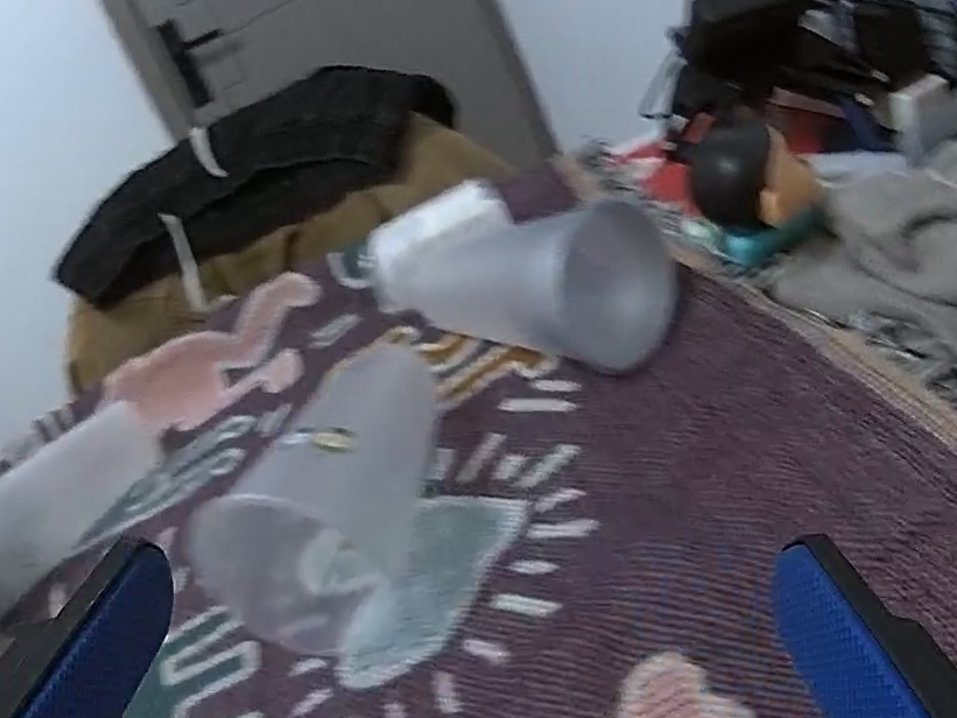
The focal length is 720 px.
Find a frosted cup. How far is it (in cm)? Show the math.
Pixel: (331, 479)
Edges: (276, 441), (396, 549)
Apparent size = √((396 - 276)² + (549 - 441)²) = 161 px
Actual size ≈ 6.4 cm
Distance from the camera = focal length × actual size / apparent size = 720 × 6.4 / 161 = 28.6 cm
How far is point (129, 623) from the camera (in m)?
0.092
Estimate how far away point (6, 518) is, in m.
0.387
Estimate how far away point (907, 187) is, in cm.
30.9
